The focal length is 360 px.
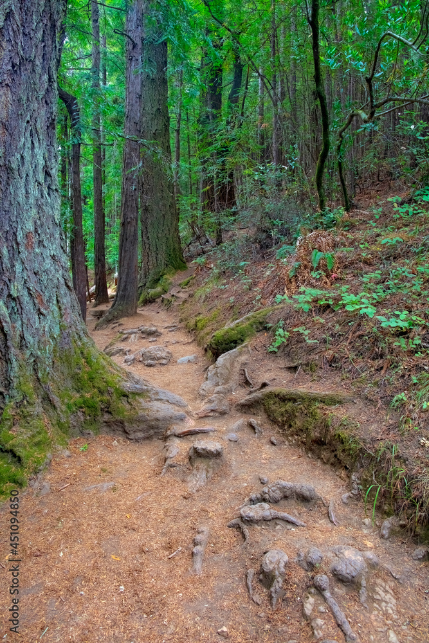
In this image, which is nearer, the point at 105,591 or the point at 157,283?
the point at 105,591

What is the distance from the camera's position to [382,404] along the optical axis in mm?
3053

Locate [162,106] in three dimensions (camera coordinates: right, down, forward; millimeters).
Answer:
(-1553, -6414, 10734)

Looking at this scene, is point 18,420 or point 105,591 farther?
point 18,420

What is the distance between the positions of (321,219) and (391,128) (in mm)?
3597

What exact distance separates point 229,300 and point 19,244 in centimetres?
423

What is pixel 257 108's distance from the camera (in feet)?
41.2

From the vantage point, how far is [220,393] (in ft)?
14.0

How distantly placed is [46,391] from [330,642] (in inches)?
106

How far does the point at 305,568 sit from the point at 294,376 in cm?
204

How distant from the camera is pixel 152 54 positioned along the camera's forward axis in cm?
1010

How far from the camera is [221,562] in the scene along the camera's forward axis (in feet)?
7.45

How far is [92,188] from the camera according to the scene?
60.3ft

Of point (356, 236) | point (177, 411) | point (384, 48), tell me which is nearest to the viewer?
point (177, 411)

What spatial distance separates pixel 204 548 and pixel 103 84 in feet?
46.1

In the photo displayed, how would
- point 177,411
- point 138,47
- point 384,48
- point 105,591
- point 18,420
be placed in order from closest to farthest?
point 105,591 → point 18,420 → point 177,411 → point 384,48 → point 138,47

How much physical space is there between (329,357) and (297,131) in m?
7.33

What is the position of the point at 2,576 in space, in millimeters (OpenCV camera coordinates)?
(-1248, 1499, 2117)

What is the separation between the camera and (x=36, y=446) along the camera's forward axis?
2979mm

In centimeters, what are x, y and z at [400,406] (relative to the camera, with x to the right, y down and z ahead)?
(151, 69, 292)

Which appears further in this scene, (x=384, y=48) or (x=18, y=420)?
(x=384, y=48)

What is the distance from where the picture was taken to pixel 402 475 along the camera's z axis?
2.45m

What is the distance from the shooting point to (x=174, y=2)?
516 centimetres
